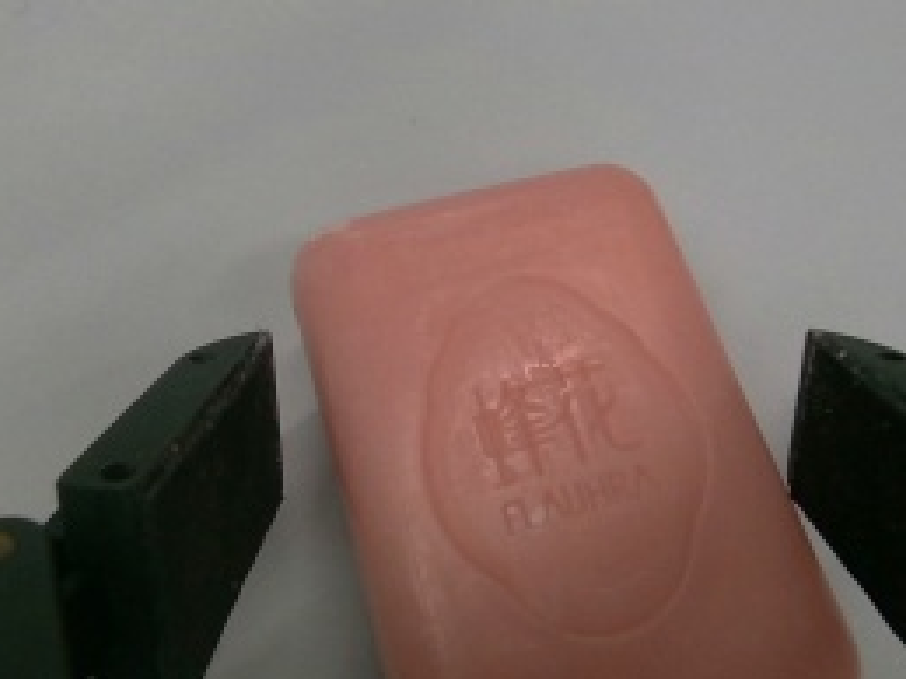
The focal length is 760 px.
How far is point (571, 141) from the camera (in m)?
0.142
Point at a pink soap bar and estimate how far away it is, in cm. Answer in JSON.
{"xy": [603, 614], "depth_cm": 8.4}
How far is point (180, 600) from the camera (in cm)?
6.9
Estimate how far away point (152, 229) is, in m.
0.131
